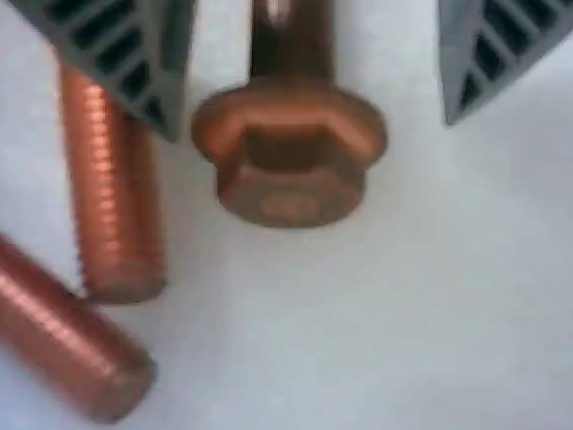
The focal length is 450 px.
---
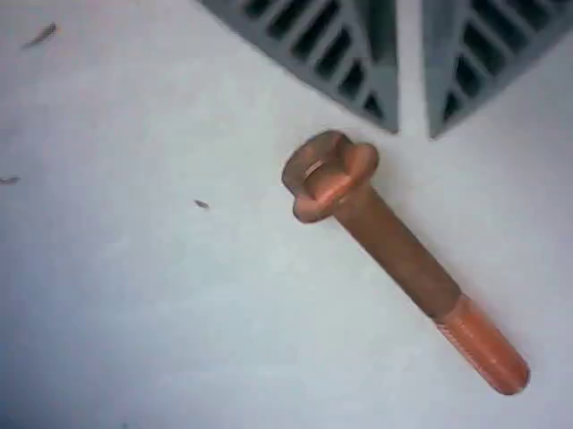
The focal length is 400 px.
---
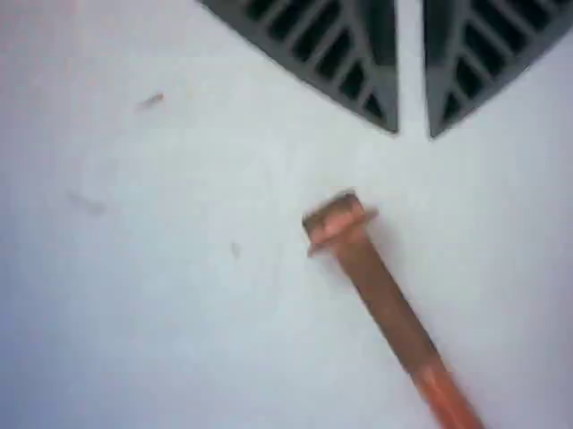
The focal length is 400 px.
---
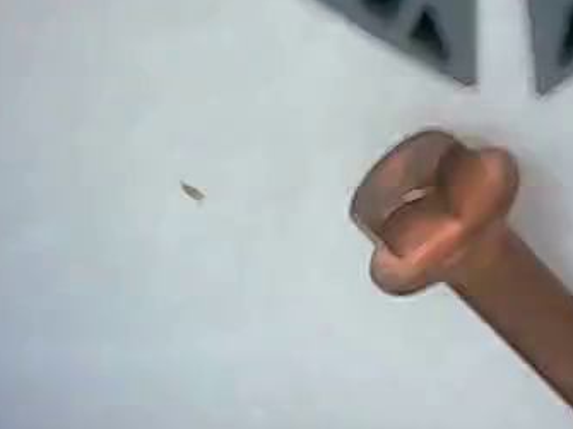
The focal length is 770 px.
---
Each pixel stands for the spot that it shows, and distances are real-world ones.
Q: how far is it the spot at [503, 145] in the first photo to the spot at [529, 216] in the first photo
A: 24 mm
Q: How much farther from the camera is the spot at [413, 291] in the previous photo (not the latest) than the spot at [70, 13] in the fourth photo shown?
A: 74 mm
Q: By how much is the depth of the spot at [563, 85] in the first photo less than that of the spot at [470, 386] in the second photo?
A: 22 mm
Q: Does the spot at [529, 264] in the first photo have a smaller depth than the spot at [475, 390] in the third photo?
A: Yes
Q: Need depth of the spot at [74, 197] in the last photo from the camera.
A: 157 mm
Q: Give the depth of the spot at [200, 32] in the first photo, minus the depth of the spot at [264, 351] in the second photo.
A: -42 mm
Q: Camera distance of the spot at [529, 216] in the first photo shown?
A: 136 mm
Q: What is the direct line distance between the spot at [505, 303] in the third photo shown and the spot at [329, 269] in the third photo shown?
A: 100 mm
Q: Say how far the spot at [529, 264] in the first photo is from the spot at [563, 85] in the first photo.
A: 53 mm
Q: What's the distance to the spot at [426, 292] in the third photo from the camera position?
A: 231 mm
